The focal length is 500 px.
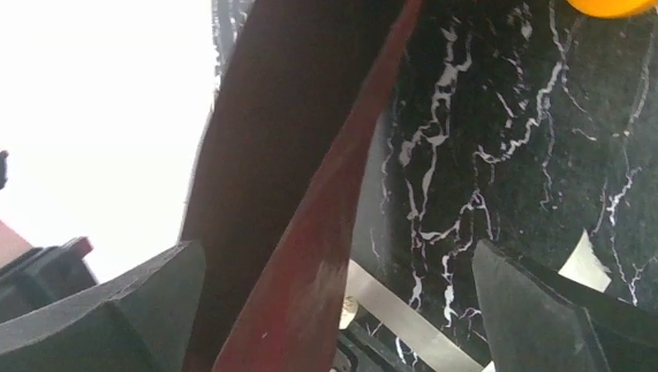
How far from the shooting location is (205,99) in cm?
68.9

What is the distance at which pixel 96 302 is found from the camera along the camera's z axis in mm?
95

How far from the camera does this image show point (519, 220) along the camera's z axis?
0.308m

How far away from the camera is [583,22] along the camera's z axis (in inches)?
9.95

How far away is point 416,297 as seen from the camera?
403 mm

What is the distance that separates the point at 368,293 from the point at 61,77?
0.475 m

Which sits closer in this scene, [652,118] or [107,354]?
[107,354]

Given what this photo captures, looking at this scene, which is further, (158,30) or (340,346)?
(158,30)

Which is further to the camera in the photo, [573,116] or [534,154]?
[534,154]

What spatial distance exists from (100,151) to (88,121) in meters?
0.045

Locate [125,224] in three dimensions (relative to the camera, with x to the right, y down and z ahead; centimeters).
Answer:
(-30.1, 5.6, 74.5)

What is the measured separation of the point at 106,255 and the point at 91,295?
2.316ft

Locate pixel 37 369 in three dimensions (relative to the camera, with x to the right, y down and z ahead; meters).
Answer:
(-0.040, 0.025, 0.069)

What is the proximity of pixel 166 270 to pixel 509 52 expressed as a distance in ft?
0.808

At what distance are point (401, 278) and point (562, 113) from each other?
0.196m

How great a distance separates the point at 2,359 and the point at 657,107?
266 mm

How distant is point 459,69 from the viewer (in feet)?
1.063

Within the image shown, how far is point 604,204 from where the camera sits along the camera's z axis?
0.857 ft

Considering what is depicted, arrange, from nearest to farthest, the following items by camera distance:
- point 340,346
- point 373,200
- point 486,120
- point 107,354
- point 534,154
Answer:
point 107,354 < point 534,154 < point 486,120 < point 373,200 < point 340,346

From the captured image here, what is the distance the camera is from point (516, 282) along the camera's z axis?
10.9 cm

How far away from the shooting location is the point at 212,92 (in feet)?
2.173

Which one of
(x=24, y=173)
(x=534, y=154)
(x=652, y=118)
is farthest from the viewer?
(x=24, y=173)

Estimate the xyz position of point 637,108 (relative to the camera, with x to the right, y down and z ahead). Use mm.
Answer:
(152, -38, 239)
